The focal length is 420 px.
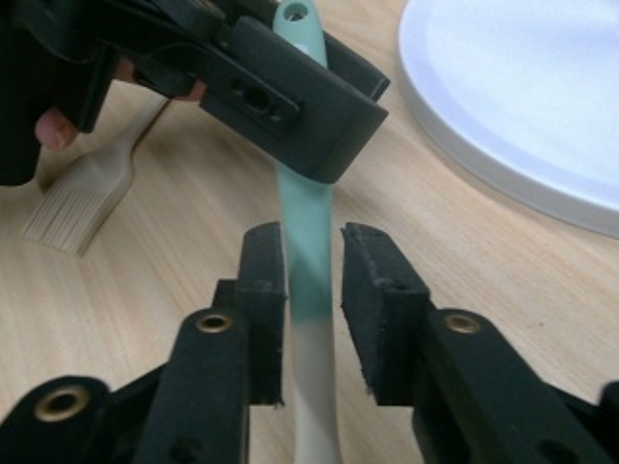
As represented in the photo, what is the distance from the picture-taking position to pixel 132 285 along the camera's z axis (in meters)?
0.15

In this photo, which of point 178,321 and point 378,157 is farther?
point 378,157

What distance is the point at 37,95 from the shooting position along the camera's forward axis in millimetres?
146

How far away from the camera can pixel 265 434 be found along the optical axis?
12.3 centimetres

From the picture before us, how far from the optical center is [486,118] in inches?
6.71

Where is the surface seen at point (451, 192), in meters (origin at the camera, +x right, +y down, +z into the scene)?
(0.054, -0.015, 0.165)

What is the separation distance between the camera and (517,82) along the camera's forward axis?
0.18 m

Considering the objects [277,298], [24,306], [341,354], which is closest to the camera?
[277,298]

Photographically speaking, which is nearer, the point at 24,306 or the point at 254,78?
the point at 254,78

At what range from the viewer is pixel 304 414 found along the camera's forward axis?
88 millimetres

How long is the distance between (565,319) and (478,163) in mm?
62

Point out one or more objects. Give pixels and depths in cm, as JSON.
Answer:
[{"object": "brush", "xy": [86, 200], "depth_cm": 17.3}]

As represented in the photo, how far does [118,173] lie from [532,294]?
0.551ft

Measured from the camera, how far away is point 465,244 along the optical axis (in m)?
0.15

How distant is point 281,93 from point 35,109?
4.76 inches

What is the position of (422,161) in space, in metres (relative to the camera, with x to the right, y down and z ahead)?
(0.046, -0.029, 0.175)

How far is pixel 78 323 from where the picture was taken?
147 mm

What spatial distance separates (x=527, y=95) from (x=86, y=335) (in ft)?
0.64
